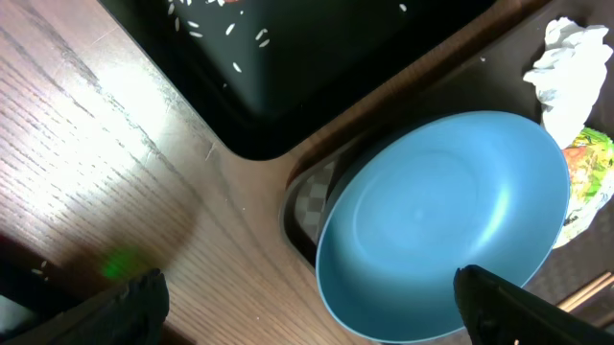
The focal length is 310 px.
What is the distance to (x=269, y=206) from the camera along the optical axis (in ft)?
0.796

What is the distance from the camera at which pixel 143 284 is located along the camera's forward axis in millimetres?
86

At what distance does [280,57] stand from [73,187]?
16.2cm

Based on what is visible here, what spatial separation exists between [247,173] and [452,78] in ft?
0.540

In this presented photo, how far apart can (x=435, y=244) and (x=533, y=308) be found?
0.758ft

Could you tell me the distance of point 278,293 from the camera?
11.08 inches

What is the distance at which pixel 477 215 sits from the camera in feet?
0.917

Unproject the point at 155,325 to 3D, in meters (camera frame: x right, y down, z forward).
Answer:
(-0.046, 0.046, 0.093)

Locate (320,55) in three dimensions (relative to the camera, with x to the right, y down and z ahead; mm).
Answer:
(8, -76, 201)

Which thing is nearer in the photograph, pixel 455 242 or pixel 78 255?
pixel 78 255

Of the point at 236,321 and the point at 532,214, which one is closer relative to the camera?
the point at 532,214

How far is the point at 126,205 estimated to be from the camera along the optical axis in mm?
218

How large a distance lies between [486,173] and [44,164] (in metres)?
0.325

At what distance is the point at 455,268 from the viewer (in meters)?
0.290

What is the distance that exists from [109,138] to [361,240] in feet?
0.662

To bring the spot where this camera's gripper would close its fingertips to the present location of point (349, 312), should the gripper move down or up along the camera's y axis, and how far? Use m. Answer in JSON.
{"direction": "down", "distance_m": 0.077}

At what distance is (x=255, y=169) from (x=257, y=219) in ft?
0.143

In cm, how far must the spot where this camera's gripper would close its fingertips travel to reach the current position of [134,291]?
4.7

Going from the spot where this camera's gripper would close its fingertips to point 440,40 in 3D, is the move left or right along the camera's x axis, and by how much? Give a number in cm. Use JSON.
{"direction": "right", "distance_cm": 7.5}

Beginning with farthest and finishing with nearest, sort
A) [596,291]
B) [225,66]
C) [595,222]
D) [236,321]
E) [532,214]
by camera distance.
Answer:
[596,291] > [595,222] > [236,321] > [532,214] > [225,66]

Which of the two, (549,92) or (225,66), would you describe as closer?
(225,66)

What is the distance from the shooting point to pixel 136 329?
3.30 inches

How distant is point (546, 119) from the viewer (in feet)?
0.777

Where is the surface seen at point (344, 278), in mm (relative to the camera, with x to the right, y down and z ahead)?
(30, 88, 260)

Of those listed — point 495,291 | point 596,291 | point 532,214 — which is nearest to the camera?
point 495,291

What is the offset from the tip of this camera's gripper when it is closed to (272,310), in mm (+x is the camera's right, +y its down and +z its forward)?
(-32, 94, 193)

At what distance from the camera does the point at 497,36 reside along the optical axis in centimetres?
22.3
